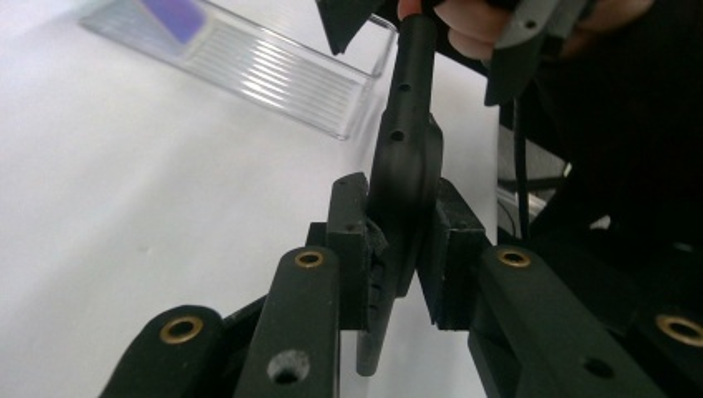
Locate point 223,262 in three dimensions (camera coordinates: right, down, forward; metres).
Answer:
(-0.083, 0.041, 0.231)

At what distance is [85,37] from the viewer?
0.972ft

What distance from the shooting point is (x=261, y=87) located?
334 millimetres

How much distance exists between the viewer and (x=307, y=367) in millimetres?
48

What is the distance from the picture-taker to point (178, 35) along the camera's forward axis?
0.330 meters

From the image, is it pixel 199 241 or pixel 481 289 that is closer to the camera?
pixel 481 289

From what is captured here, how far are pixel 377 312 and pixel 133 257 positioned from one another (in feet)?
0.568

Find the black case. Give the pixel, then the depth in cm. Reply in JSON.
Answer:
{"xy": [407, 166], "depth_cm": 8.6}

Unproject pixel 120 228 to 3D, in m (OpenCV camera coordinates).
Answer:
(-0.144, 0.018, 0.222)

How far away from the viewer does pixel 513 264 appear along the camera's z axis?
72 mm

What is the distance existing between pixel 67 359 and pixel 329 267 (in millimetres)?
186

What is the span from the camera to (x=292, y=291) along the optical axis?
0.212 ft

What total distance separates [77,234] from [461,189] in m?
0.303

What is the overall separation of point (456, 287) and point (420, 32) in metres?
0.081

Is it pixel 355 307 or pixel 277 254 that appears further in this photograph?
pixel 277 254

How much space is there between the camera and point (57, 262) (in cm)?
20.0

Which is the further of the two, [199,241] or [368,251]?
[199,241]

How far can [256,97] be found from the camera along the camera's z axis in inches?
12.78
